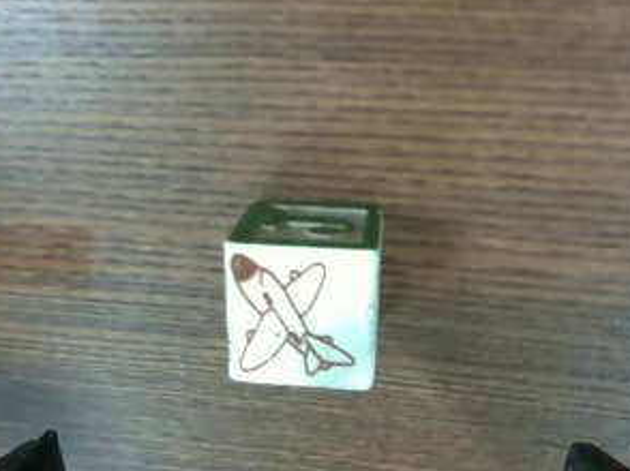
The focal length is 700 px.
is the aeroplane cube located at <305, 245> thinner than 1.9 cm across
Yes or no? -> No
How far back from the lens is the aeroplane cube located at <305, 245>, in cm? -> 13.2
